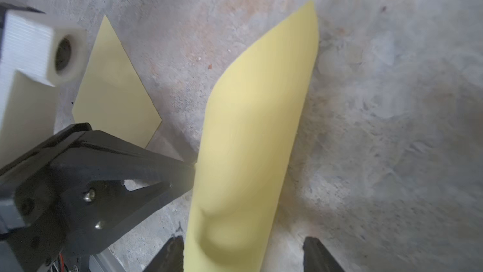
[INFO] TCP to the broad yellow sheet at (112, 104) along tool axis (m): 0.16
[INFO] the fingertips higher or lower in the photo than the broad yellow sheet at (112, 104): lower
